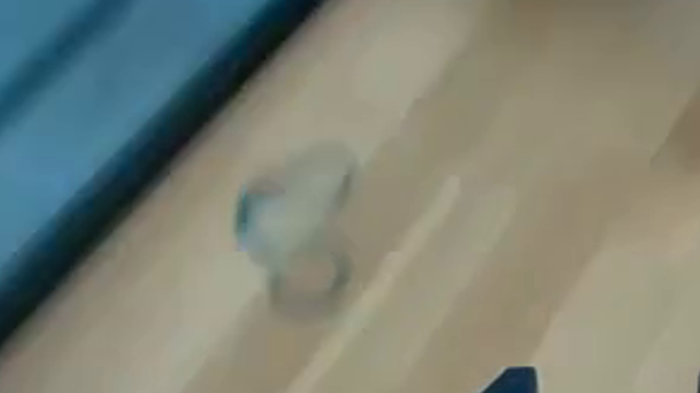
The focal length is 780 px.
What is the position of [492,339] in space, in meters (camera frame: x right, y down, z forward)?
(0.069, 0.069, 0.369)

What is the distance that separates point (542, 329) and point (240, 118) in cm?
22.9

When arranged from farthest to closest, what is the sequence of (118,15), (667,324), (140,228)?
(118,15) → (140,228) → (667,324)

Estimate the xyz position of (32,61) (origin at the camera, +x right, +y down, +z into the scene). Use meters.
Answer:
(-0.642, -0.275, 1.834)

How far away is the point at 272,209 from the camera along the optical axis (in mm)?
449

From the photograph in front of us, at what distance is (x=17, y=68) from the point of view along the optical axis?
1.824 meters

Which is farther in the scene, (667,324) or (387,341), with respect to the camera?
(387,341)

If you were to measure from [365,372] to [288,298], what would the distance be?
0.200 feet

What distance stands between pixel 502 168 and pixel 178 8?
4.953ft

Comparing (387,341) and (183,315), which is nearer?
(387,341)

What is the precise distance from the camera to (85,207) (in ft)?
1.503

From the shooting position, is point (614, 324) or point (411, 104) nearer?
point (614, 324)

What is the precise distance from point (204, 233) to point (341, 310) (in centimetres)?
9.6

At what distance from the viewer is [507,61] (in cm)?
46.5

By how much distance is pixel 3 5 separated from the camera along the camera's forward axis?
1.965 meters

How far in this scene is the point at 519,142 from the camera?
1.411 ft

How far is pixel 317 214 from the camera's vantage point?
0.439 m

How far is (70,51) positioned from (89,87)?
0.136 m

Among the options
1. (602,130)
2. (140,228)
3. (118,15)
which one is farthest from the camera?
(118,15)

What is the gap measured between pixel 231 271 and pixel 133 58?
1.411m

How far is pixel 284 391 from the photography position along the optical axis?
385mm

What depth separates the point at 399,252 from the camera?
41.1 centimetres

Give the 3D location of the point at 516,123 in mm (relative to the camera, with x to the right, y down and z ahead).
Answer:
(95, -42, 438)
